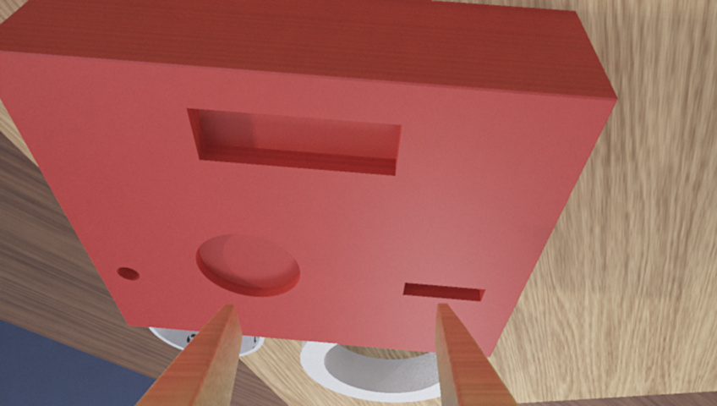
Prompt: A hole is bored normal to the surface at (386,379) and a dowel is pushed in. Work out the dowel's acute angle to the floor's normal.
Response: 90 deg

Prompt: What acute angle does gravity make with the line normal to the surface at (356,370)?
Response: 90 deg

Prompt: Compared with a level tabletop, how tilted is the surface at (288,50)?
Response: 90 deg

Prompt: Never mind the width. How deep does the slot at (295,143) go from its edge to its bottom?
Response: 0.8 centimeters

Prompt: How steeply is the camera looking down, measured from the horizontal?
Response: 43 deg

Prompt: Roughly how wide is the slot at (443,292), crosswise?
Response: 0.9 centimeters

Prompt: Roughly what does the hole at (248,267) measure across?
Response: 4.1 centimeters

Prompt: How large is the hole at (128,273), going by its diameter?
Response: 0.9 centimeters

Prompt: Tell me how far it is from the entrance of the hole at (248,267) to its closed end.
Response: 0.5 centimeters

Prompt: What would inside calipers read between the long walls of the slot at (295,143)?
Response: 2.0 centimeters

